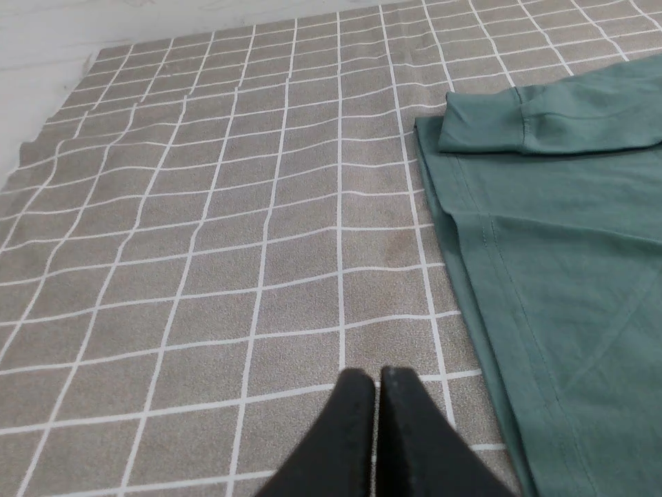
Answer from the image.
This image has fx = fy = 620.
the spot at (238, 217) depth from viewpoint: 0.413 meters
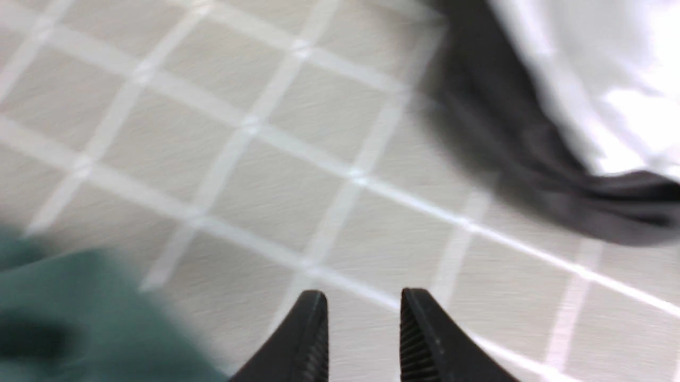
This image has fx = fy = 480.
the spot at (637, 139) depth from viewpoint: 0.157 meters
